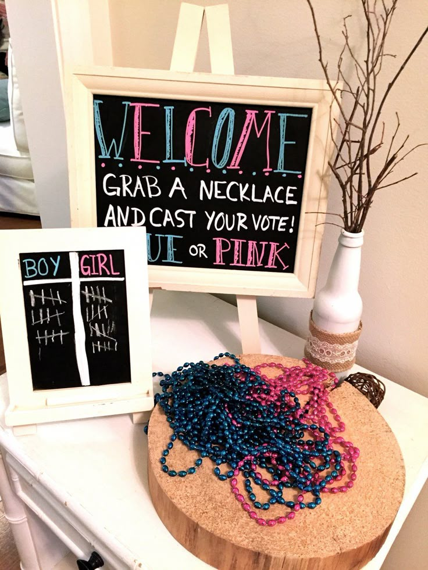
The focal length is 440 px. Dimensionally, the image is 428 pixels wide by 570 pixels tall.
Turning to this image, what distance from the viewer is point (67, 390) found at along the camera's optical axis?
70 centimetres

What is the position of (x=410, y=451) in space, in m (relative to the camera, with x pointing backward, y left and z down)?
(-0.70, -0.31, 0.26)

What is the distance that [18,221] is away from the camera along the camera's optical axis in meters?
2.93

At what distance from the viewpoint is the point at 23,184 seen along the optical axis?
280 cm

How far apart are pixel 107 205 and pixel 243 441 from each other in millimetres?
451

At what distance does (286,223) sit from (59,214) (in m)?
0.70

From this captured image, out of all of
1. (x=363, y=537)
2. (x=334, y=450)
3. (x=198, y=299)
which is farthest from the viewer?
(x=198, y=299)

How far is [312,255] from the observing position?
2.55 ft

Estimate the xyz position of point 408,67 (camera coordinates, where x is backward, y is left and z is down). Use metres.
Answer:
(-0.70, -0.31, -0.34)

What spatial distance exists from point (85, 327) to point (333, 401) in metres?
0.40

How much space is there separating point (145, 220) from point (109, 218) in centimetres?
6

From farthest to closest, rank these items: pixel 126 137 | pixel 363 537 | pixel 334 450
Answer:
pixel 126 137
pixel 334 450
pixel 363 537

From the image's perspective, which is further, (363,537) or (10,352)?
(10,352)

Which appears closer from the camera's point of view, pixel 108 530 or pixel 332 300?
pixel 108 530

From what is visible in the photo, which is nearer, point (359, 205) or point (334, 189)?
point (359, 205)

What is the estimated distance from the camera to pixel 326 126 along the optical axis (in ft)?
2.31

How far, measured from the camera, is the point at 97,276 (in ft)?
2.20

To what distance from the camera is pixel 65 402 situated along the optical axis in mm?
690

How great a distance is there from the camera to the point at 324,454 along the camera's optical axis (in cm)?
60

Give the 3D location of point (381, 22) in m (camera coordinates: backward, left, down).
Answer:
(-0.70, -0.27, -0.42)

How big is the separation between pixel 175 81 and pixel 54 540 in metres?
0.98

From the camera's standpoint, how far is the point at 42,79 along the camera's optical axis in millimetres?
1016

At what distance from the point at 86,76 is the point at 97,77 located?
16 millimetres
